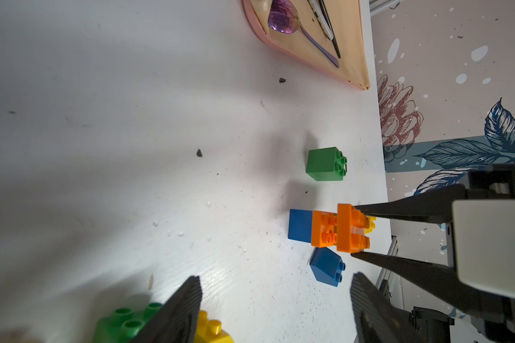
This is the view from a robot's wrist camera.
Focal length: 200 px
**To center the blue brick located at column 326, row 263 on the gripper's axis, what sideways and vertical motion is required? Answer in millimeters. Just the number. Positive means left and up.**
(-67, -133)

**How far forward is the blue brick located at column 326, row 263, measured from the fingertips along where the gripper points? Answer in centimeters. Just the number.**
11.9

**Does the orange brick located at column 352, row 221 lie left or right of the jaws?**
right

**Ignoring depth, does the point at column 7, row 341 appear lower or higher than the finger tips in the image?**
lower

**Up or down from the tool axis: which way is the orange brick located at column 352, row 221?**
down

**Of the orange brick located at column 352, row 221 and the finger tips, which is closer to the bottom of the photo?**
the finger tips

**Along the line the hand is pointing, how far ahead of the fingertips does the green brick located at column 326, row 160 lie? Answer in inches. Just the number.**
6.8

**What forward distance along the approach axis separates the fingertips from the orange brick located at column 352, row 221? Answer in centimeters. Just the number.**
7.6

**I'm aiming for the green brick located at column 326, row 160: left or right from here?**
right

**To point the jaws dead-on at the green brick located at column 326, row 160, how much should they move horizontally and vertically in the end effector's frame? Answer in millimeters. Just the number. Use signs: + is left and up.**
(-67, -21)

